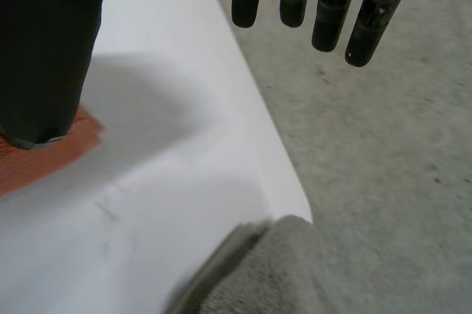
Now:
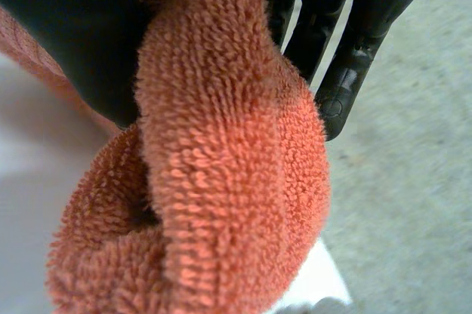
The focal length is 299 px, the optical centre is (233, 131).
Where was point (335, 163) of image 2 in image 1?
[311, 79]
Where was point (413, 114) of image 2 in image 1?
[402, 27]
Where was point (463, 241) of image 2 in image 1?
[425, 161]
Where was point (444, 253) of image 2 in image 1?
[405, 172]
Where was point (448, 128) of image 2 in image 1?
[437, 45]
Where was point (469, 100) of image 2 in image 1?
[467, 13]
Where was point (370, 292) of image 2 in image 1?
[330, 205]
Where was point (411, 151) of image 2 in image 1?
[392, 69]
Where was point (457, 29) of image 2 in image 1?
out of view
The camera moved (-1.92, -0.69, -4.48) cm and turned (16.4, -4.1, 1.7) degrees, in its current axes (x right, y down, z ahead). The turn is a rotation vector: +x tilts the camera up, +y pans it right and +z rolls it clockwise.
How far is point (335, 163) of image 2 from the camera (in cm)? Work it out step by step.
Same point in image 1: (311, 79)
Lens distortion: small
Without the rotation = (311, 79) rotated by (-16.4, 4.1, -1.7) degrees = (333, 162)
Shift in x = 333 - 335 = -2 px, too small to triangulate
Depth by eye ≈ 53.2 cm
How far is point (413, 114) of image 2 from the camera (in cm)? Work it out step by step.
Same point in image 1: (402, 27)
Lens distortion: small
Without the rotation = (402, 27) rotated by (-16.4, 4.1, -1.7) degrees = (419, 109)
Shift in x = 419 - 413 = 6 px, too small to triangulate
Depth by eye ≈ 48.2 cm
